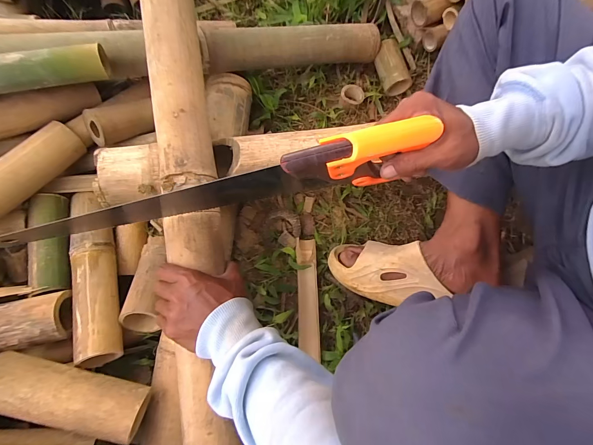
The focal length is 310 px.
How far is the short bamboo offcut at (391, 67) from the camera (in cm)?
65.4
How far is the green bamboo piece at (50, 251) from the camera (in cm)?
48.6
